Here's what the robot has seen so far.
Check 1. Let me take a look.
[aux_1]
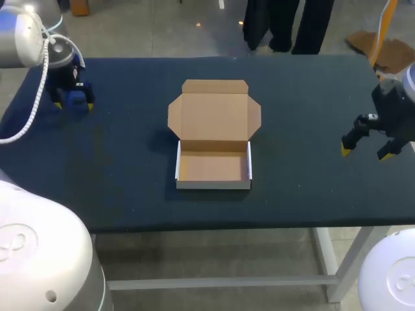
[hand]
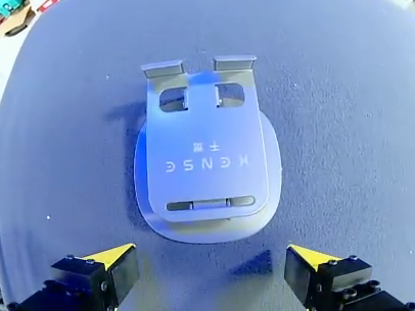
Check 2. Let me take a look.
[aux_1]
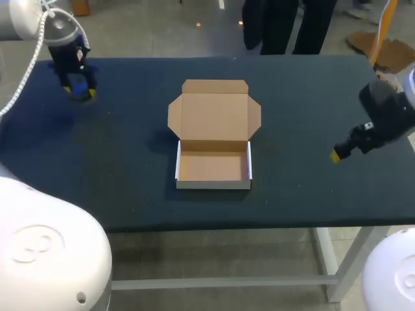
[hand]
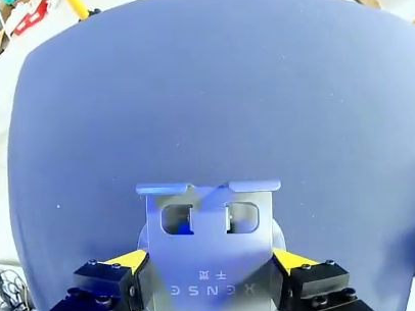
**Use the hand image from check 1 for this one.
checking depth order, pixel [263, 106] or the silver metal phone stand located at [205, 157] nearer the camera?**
the silver metal phone stand located at [205, 157]

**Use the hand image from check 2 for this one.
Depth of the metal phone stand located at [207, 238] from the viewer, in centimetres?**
9.6 cm

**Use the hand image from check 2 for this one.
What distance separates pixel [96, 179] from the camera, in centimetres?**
19.2 cm

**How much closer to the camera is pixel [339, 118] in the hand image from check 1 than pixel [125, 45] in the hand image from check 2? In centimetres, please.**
9.0 cm

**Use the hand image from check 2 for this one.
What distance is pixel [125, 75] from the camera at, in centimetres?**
20.7 cm

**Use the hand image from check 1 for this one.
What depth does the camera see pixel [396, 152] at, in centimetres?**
11.8 cm

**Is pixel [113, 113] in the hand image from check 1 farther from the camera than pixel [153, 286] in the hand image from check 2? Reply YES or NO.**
YES

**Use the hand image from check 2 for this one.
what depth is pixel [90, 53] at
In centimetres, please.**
21.3 cm

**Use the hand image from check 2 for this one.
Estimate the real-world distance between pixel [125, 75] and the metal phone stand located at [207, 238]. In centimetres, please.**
18.8 cm

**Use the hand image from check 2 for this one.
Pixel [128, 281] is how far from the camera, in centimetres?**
7.1 cm

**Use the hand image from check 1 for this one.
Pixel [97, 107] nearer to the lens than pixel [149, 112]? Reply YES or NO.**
NO

